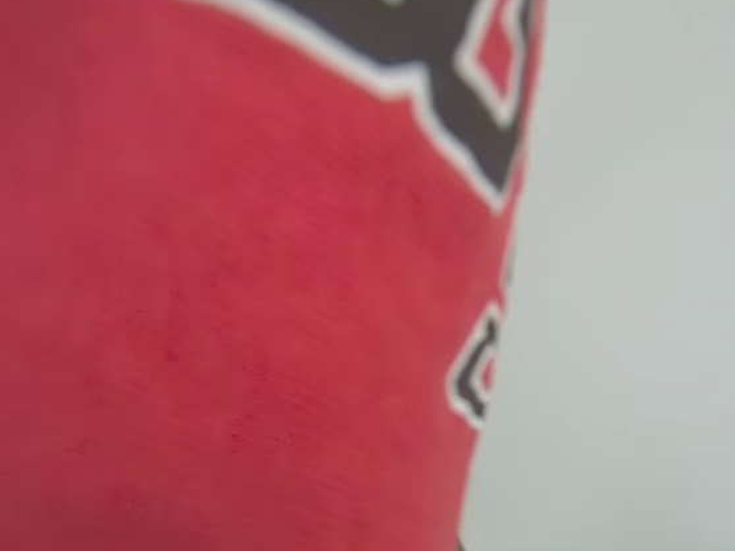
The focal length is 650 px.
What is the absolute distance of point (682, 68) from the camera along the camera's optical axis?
487mm

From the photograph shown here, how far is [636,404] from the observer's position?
567 mm

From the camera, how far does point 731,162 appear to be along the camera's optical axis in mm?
512

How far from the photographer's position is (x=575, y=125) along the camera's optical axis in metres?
0.609

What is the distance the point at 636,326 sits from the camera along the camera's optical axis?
56.9 centimetres

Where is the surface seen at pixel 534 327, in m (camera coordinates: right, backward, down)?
(0.164, -0.636, 0.052)

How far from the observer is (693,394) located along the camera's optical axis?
533mm

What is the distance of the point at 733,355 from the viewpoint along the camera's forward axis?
513mm

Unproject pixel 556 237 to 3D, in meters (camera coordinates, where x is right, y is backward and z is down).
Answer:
(0.178, -0.621, -0.035)

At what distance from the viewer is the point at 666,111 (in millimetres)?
536

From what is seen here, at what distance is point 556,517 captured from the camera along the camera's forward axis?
0.619m
